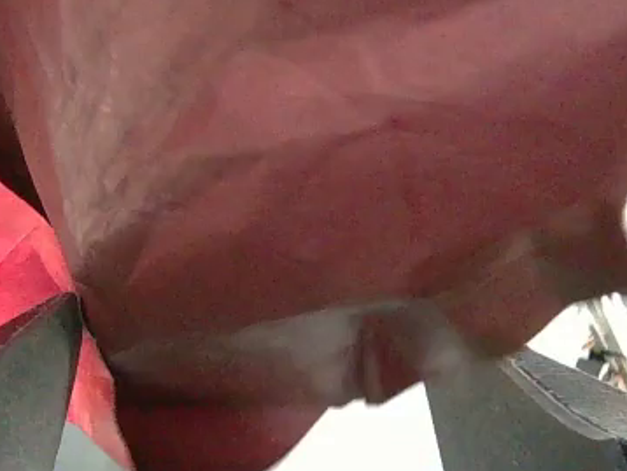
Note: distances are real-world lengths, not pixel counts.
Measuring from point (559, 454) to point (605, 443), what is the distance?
0.035ft

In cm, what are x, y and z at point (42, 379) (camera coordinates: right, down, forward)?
(-4.9, 2.6, 12.1)

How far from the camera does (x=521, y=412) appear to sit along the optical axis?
9.6 cm

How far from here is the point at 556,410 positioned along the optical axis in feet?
0.287

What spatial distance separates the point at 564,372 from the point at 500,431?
0.013 m

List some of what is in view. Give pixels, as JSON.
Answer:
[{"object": "paper", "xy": [356, 63]}]

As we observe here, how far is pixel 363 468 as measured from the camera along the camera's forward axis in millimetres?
440

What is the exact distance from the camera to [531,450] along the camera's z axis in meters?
0.093

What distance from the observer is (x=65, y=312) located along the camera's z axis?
13.6cm

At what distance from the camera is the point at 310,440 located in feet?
1.277

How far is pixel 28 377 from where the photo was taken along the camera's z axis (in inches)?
4.47

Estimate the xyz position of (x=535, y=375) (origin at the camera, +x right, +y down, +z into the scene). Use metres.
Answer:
(0.031, 0.020, 0.100)

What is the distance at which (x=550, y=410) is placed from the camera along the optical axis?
0.088 meters
